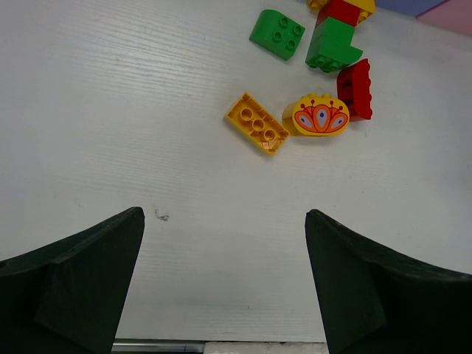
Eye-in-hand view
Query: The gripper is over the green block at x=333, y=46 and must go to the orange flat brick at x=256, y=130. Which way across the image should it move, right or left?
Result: left
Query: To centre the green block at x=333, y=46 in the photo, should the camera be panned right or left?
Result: right
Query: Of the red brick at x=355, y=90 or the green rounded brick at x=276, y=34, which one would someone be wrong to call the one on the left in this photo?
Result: the red brick
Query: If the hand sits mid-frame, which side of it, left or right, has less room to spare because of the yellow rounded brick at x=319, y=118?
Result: right
